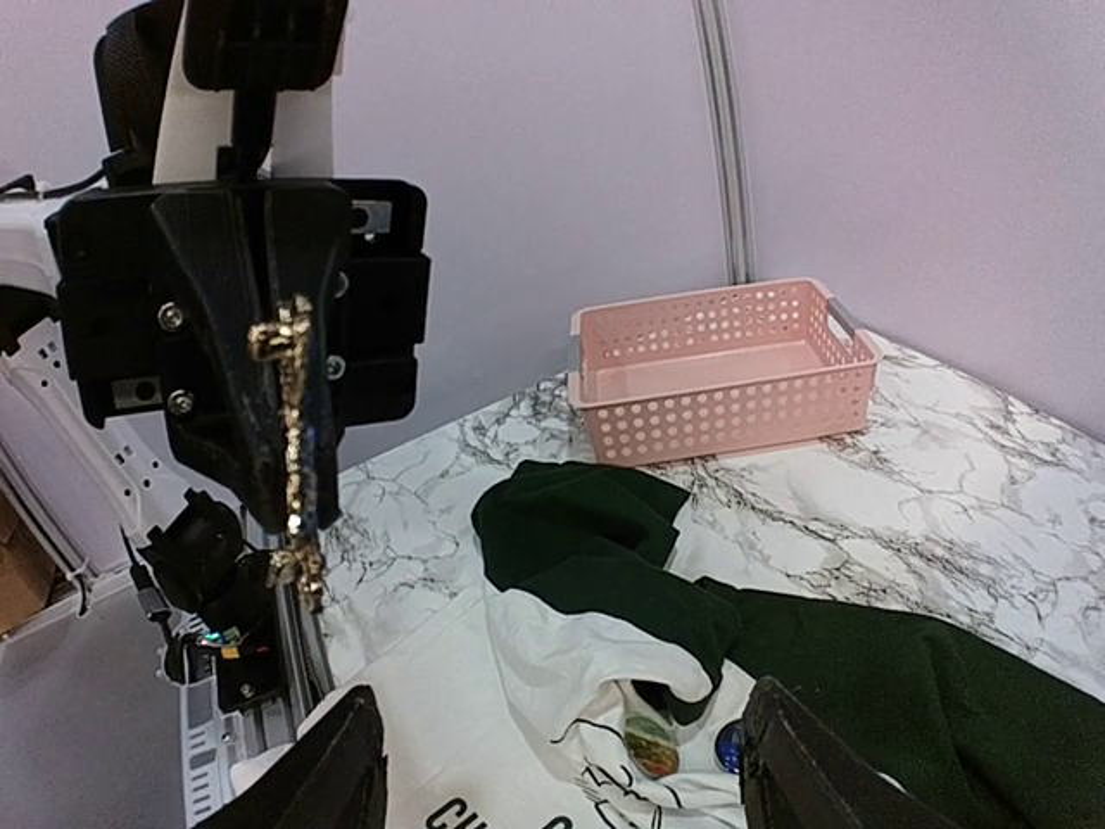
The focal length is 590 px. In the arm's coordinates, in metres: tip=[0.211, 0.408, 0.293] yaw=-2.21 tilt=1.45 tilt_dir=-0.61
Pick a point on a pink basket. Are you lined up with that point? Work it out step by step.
Pink basket: at (674, 405)
Spot straight below the gripper: below the picture
Error right in the picture ≈ 0.065 m
Error up in the picture ≈ 0.387 m
Picture right, in the arm's axes = (cos(yaw), sin(yaw)) = (cos(-2.21), sin(-2.21)) = (-0.597, -0.803)
Picture up, in the arm's axes = (-sin(yaw), cos(yaw)) = (0.803, -0.597)
Move = error right × picture right + error up × picture up = 0.065 × (-0.597, -0.803) + 0.387 × (0.803, -0.597) = (0.272, -0.283) m
Target = tip + move = (0.211, 0.408) + (0.272, -0.283) = (0.483, 0.125) m
Distance to move = √(0.272² + (-0.283)²) = 0.393 m
Lined up (within 0.02 m)? 0.393 ≥ 0.02, so no
